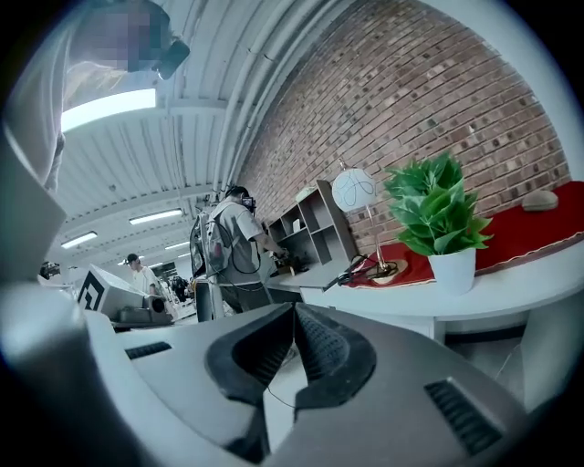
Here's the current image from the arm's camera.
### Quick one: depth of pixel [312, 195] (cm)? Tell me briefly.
Roughly 105.7 cm.

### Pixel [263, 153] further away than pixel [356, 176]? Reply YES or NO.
YES

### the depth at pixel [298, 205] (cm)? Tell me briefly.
Estimated at 110.4 cm.

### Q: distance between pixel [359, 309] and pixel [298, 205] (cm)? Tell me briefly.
Approximately 91.2 cm.

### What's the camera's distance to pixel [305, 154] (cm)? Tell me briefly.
About 108.4 cm.

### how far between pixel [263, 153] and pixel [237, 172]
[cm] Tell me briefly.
Straight line: 93.3 cm.

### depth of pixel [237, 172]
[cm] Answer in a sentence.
The depth is 224.5 cm.

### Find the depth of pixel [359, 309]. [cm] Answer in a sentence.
It's about 31.6 cm away.

